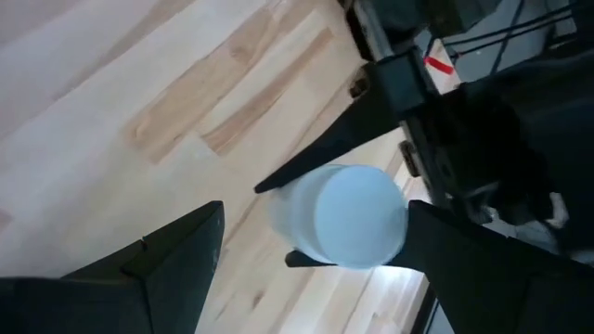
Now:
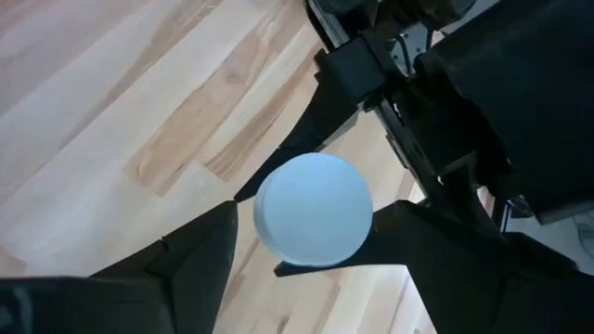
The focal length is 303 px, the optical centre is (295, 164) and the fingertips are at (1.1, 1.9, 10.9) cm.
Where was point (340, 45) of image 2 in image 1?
[384, 58]
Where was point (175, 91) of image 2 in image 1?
[180, 57]
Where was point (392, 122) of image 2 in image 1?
[416, 135]
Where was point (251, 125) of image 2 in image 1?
[252, 103]
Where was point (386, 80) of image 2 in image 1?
[425, 99]
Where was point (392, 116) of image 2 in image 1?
[417, 129]
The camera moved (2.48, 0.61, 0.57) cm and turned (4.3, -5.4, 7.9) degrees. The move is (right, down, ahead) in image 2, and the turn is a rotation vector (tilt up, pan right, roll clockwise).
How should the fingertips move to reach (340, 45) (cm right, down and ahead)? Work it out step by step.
Same point in image 1: (384, 58)
Lens distortion: small
Without the rotation = (384, 58) rotated by (-4.3, 5.4, -7.9) degrees = (399, 67)
Parallax in x = 399 − 340 = 59 px
Pixels from centre = 399 − 295 = 104 px
Depth = (focal length × move right − pixels from centre × move ahead) / parallax = (303 × 2.48 − 104 × 0.57) / 59 = (751.44 − 59.28) / 59 = 692.16 / 59 = 11.7 cm
Right of the camera = (x − centre x) × depth / focal length = (340 − 295) × 11.7 / 303 = 1.7 cm
Down from the camera = (y − centre y) × depth / focal length = (45 − 164) × 11.7 / 303 = -4.6 cm
Offset = (right, down, depth) − fingertips = (1.7, -4.6, 11.7) − (1.1, 1.9, 10.9) = (0.6, -6.5, 0.8) cm
Between the fingers? no
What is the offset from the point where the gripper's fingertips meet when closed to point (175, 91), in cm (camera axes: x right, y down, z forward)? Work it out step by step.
Same point in image 1: (180, 57)
Lens distortion: small
Without the rotation = (180, 57) rotated by (-4.3, 5.4, -7.9) degrees = (202, 99)
Parallax in x = 202 − 175 = 27 px
Pixels from centre = 202 − 295 = -93 px
Depth = (focal length × move right − pixels from centre × move ahead) / parallax = (303 × 2.48 − (-93) × 0.57) / 27 = (751.44 − (-53.01)) / 27 = 804.45 / 27 = 29.8 cm
Right of the camera = (x − centre x) × depth / focal length = (175 − 295) × 29.8 / 303 = -11.8 cm
Down from the camera = (y − centre y) × depth / focal length = (91 − 164) × 29.8 / 303 = -7.2 cm
Offset = (right, down, depth) − fingertips = (-11.8, -7.2, 29.8) − (1.1, 1.9, 10.9) = (-12.9, -9.1, 18.9) cm
Between the fingers? no
